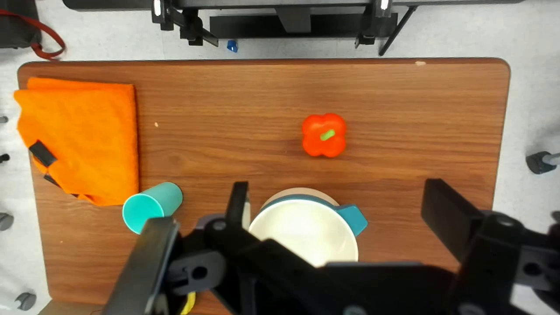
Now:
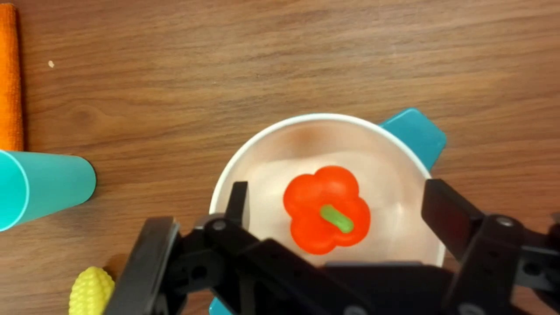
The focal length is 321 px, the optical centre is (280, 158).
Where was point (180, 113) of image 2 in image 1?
[236, 166]
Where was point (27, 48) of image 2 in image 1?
[141, 112]
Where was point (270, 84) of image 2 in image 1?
[292, 157]
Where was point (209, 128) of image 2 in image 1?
[253, 177]
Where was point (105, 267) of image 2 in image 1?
hidden
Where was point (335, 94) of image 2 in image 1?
[329, 169]
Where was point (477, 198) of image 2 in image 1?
[398, 235]
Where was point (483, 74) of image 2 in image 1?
[414, 170]
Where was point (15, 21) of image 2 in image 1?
[134, 95]
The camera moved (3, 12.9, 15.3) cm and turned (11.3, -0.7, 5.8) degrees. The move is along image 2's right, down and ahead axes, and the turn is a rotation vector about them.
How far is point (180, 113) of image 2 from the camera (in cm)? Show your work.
Same point in image 1: (236, 166)
Lens distortion: small
Without the rotation = (236, 166) rotated by (-11.3, 0.7, -5.8) degrees = (243, 235)
Parallax in y = 235 - 113 = 122 px
Pixels from centre = 235 - 158 = 77 px
Depth = (focal length · move down - pixels from centre · move ahead) / parallax = (321 · 12.9 - 77 · 15.3) / 122 = (4140.9 - 1178.1) / 122 = 2962.8 / 122 = 24.3 cm
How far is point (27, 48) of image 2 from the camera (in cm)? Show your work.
Same point in image 1: (141, 112)
Lens distortion: small
Without the rotation = (141, 112) rotated by (-11.3, 0.7, -5.8) degrees = (146, 190)
Parallax in y = 190 - 48 = 142 px
Pixels from centre = 190 - 158 = 32 px
Depth = (focal length · move down - pixels from centre · move ahead) / parallax = (321 · 12.9 - 32 · 15.3) / 142 = (4140.9 - 489.6) / 142 = 3651.3 / 142 = 25.7 cm
